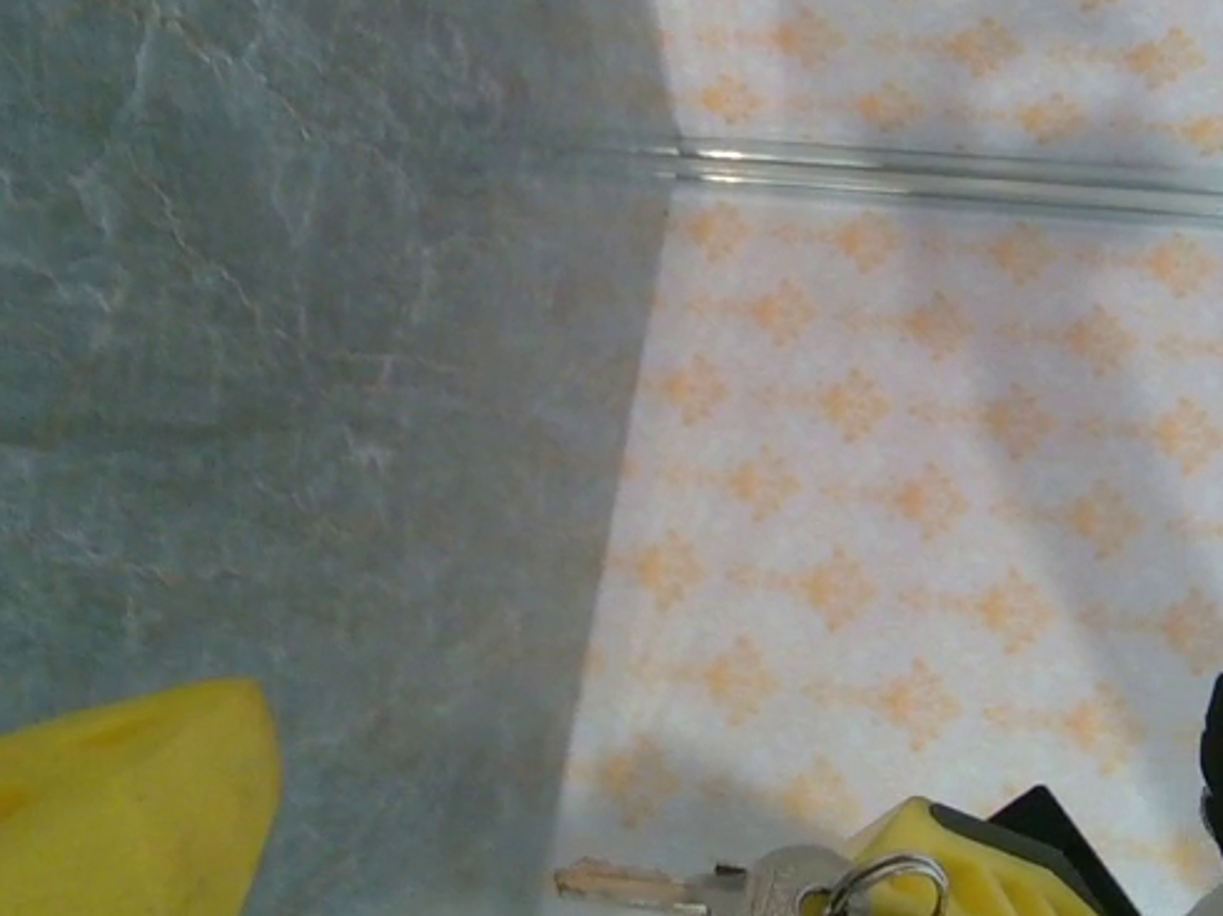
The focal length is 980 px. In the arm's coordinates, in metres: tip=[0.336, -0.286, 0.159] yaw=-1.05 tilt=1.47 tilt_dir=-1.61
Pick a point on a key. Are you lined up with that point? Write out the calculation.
Key: pixel (782, 902)
Going straight down, the gripper lands: left of the picture
Error right in the picture ≈ -0.013 m (as if seen from straight overhead; perspective puts the point's pixel right of the landing spot)
Error up in the picture ≈ -0.025 m
Picture right, in the arm's axes = (cos(yaw), sin(yaw)) = (cos(-1.05), sin(-1.05)) = (0.498, -0.867)
Picture up, in the arm's axes = (-sin(yaw), cos(yaw)) = (0.867, 0.498)
Move = error right · picture right + error up · picture up = -0.013 · (0.498, -0.867) + (-0.025) · (0.867, 0.498) = (-0.028, -0.001) m
New position = tip + move = (0.336, -0.286) + (-0.028, -0.001) = (0.308, -0.287) m
Distance to move = √((-0.028)² + (-0.001)²) = 0.028 m
Lined up (within 0.02 m)? 0.028 ≥ 0.02, so no
